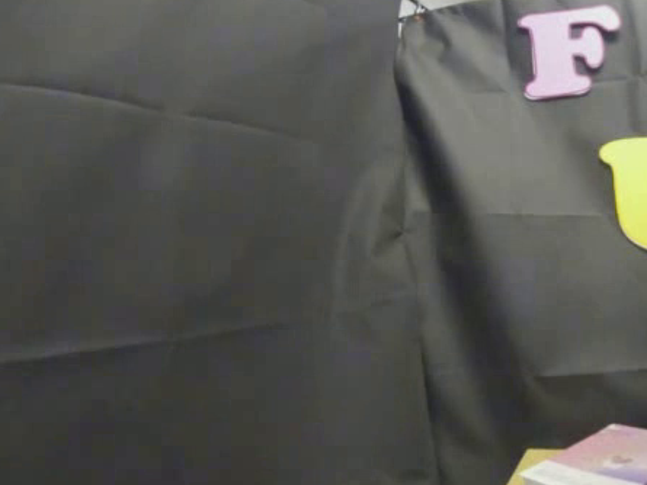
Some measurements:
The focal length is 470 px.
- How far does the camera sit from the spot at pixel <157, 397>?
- 26.0in
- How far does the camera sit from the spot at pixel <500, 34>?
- 48.1in
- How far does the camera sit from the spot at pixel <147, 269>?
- 27.5in
